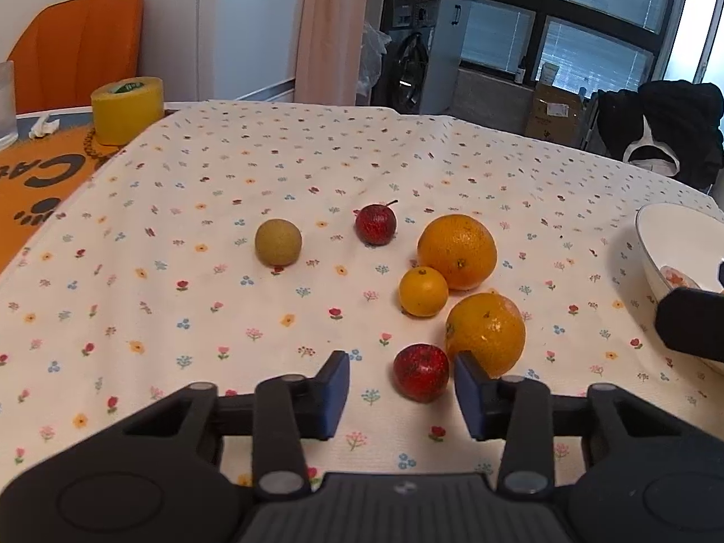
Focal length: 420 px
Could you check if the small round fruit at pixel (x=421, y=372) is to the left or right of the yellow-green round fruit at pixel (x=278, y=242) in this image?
right

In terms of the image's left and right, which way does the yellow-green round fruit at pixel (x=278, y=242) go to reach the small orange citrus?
right

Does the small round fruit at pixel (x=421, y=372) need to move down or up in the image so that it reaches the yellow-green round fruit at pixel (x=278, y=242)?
up

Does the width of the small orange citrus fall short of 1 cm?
no

